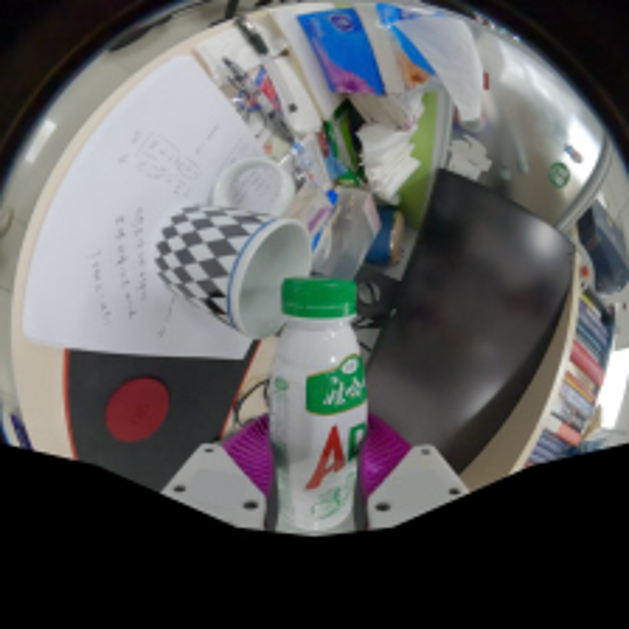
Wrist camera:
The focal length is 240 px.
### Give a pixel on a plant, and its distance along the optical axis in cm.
not in the image

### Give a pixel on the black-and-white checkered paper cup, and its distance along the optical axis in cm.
(226, 259), 11.4 cm

